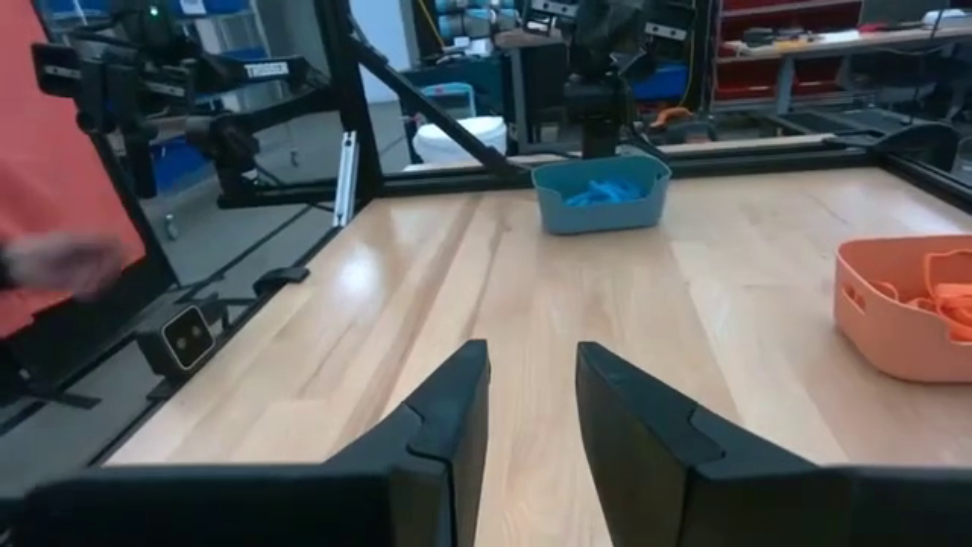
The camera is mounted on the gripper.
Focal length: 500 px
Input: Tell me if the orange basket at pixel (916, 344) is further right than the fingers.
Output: Yep.
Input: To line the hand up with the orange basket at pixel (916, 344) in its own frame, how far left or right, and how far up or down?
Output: Right 9.7 in, then down 3.4 in.
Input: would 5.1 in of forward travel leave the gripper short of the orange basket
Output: Yep.
